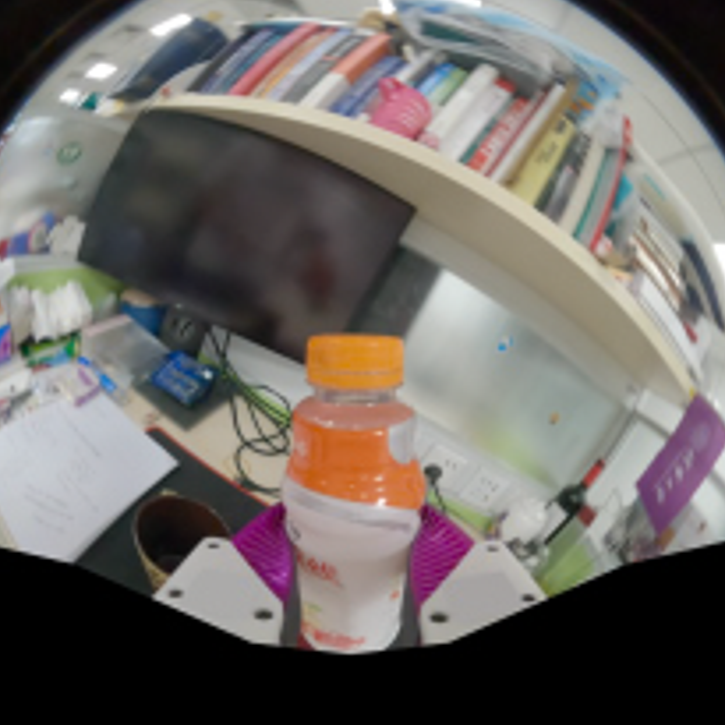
### Is the desk at (235, 443) more distant from the camera than 9 inches? (Y/N)
Y

### I want the one farther from the camera, the point at (429, 153) or the point at (97, 344). Reply in plain English.
Depth comparison of the point at (429, 153) and the point at (97, 344): the farther is the point at (97, 344).

### Of the two, the point at (518, 171) and the point at (397, 316), which is closest to the camera? Reply in plain English.
Of the point at (518, 171) and the point at (397, 316), the lower depth value goes to the point at (518, 171).

